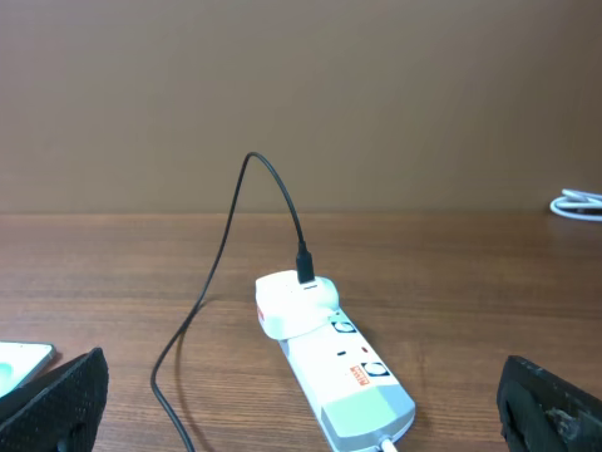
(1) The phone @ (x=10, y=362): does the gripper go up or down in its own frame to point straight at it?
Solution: down
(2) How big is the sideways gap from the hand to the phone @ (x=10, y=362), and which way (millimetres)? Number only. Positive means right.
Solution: -259
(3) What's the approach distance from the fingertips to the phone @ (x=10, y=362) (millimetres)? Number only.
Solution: 199
